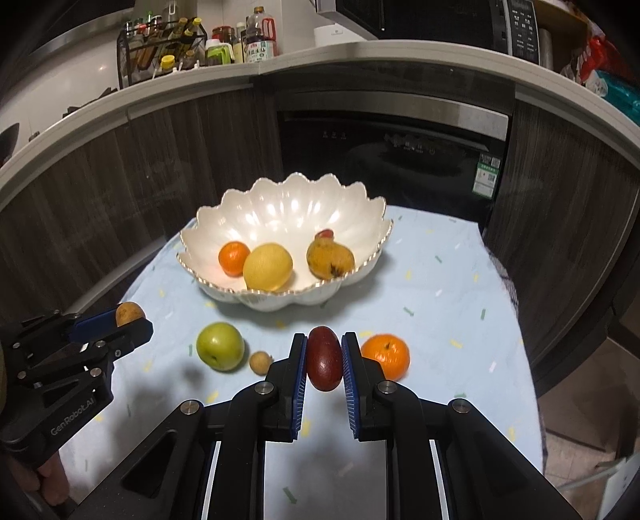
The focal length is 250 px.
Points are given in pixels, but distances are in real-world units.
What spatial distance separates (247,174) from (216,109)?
8.85 inches

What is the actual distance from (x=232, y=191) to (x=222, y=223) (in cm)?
6.3

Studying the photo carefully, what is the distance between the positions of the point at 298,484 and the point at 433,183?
54.0 centimetres

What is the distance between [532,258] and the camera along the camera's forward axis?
0.381m

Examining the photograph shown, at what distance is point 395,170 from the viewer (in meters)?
0.495

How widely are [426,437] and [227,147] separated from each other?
70.4cm

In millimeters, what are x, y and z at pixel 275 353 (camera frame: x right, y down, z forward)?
(-49, 78, 239)

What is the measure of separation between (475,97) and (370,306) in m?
0.414

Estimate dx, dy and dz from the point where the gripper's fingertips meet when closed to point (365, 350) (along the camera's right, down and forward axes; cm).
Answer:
(3.4, 2.8, 7.6)

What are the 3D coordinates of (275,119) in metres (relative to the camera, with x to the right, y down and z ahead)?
(-0.139, -0.454, 0.600)

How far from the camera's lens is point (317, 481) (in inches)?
5.66

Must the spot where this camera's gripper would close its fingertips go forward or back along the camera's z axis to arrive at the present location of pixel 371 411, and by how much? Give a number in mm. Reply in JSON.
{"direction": "back", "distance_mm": 63}

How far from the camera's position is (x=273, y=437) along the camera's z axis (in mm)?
61

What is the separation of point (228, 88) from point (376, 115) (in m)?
0.390

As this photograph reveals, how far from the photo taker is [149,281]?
31.8 centimetres

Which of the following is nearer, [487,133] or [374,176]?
[487,133]

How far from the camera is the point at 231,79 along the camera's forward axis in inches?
18.08

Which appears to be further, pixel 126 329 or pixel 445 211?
pixel 445 211

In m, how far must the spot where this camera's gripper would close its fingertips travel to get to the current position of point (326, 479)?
0.124

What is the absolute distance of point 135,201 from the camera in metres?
0.424

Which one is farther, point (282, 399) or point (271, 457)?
point (271, 457)

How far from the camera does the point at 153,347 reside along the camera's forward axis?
23.8 cm

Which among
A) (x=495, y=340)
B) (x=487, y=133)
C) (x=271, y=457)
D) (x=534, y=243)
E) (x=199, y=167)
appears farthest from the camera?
(x=199, y=167)

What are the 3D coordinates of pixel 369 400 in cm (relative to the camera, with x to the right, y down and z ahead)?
(1.4, 3.9, 7.0)

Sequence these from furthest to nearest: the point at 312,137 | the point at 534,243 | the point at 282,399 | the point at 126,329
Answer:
the point at 312,137, the point at 534,243, the point at 126,329, the point at 282,399

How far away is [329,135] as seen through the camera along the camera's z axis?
0.538m

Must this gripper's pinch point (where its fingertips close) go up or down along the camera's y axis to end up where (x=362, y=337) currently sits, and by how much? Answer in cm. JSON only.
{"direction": "down", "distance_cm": 2.7}
